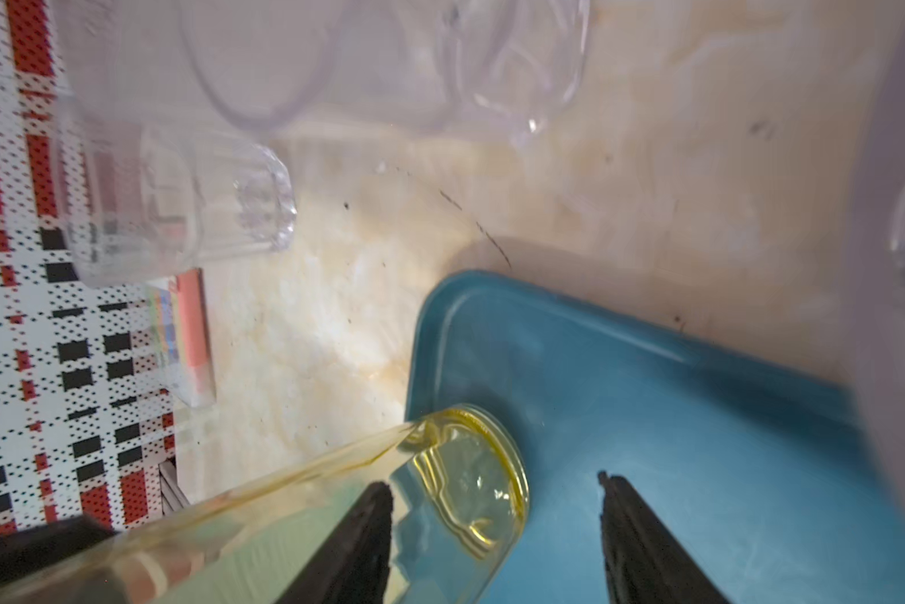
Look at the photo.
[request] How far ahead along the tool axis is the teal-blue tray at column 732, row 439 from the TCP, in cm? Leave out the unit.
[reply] 2.3
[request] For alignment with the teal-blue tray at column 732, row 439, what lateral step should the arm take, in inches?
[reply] right 2.8
